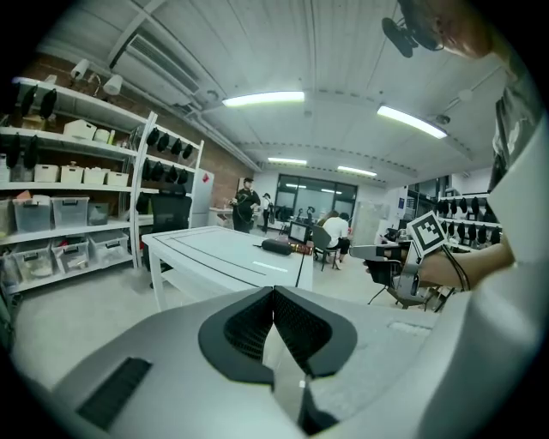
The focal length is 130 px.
I want to know how far point (x=347, y=208) is from the camera.
4.54 m
How far away from the viewer does point (x=332, y=232) sit?
2.26 m
I want to know how far point (x=332, y=232) is from point (x=191, y=271).
2.33 m
Between point (x=265, y=254) and point (x=191, y=271), which is at greater depth?
Point (x=265, y=254)
depth from camera for point (x=171, y=215)
1.41 m
What's the distance from my viewpoint to point (x=238, y=175)?
4.59 m
